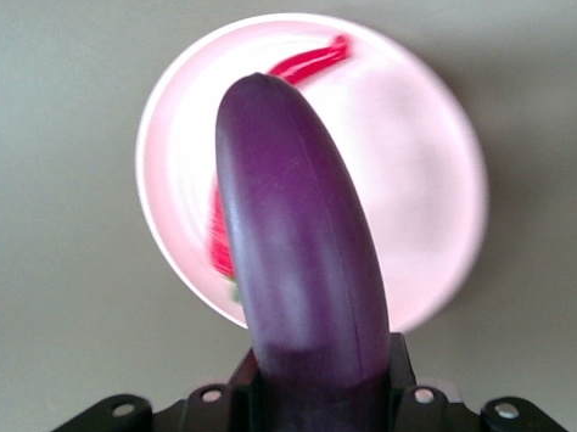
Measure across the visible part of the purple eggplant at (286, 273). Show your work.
True size ≈ 3.7 cm
Edge pixels: (237, 282), (376, 257)
Size in the image = sqrt((376 - 237)^2 + (282 - 257)^2) = 141 px
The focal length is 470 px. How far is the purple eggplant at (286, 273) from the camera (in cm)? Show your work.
Distance from the camera = focal length * true size / size in the image = 470 * 3.7 / 141 = 12.3 cm
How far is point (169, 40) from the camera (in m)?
0.274
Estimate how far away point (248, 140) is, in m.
0.122
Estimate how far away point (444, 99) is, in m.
0.244
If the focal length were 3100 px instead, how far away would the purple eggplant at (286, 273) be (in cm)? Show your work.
Distance from the camera = focal length * true size / size in the image = 3100 * 3.7 / 141 = 81.3 cm
